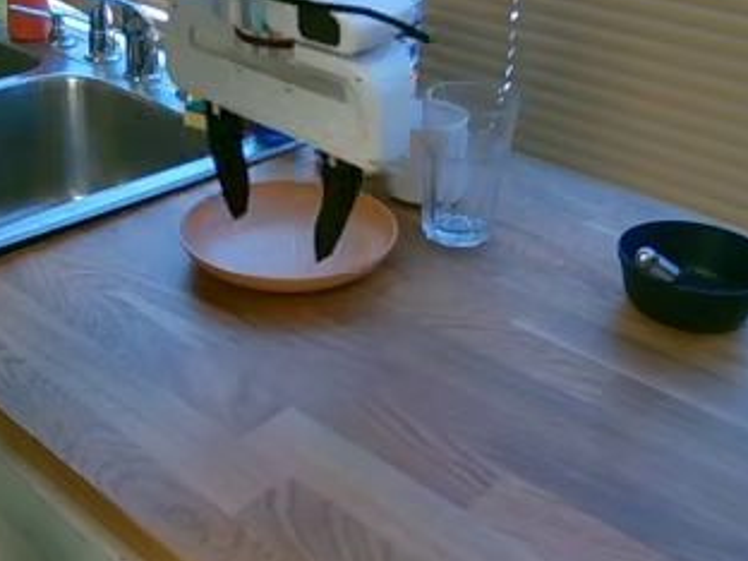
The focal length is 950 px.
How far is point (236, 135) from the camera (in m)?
0.688
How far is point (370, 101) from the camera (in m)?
0.561
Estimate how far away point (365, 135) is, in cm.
58.2
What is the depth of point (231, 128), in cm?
68.1
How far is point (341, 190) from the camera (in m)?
0.641
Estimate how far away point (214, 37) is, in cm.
64.0
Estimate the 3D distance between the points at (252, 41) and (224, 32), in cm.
4.2
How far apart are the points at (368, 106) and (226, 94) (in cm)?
13.0
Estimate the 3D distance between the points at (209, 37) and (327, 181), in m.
0.127
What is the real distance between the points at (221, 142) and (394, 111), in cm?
16.4
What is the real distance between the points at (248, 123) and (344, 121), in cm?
12.3
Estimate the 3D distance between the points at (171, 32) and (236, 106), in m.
0.072
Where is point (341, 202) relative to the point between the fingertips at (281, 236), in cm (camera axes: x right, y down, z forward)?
4.2, -1.8, -6.2
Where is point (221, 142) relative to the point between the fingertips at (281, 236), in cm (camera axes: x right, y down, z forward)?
-4.3, -6.7, -2.1
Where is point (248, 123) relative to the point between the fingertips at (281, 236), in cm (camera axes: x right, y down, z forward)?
-2.4, -8.0, -2.2
